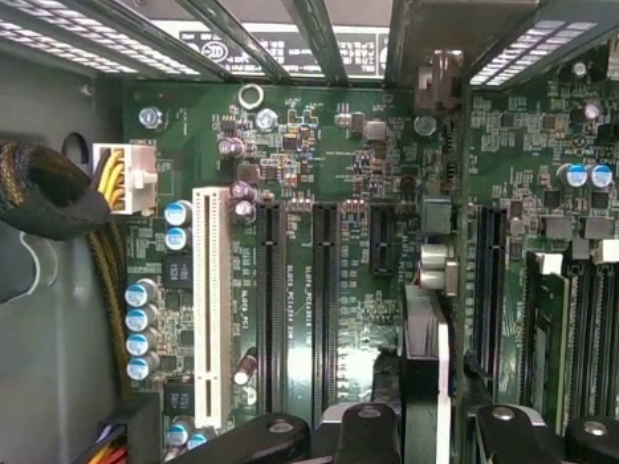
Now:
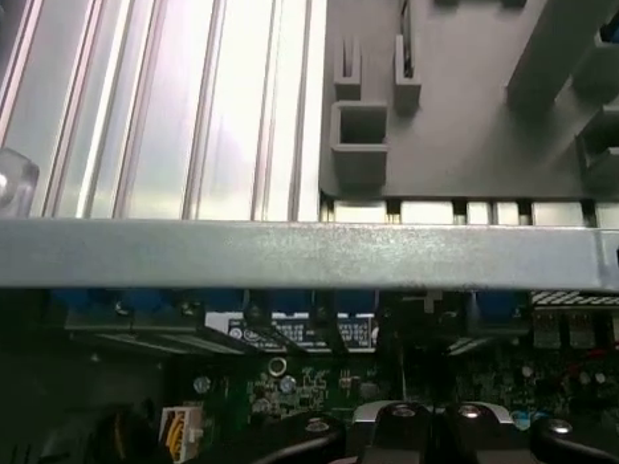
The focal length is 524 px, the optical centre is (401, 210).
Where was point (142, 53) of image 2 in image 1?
out of view
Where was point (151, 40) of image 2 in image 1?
out of view
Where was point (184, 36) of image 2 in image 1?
out of view
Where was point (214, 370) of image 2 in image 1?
[165, 99]
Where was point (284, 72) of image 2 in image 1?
out of view
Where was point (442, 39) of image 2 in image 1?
out of view
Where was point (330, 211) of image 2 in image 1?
out of view
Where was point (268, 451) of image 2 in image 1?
on the gripper
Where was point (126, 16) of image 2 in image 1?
out of view
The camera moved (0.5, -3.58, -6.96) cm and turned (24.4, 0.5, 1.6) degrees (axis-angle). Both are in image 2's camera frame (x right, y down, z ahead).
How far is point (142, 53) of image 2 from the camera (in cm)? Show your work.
In image 1: out of view, so can't triangulate
Estimated depth ≈ 33.9 cm
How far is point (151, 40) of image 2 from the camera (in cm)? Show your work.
In image 1: out of view, so can't triangulate
Estimated depth ≈ 34.4 cm
